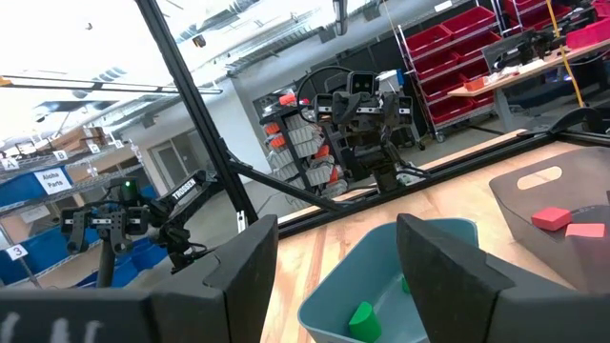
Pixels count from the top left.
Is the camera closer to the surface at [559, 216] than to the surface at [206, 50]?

yes

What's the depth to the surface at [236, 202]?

0.75 meters

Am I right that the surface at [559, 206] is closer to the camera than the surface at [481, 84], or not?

yes

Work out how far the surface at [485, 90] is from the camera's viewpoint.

2.12 meters

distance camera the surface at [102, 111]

4.15 meters

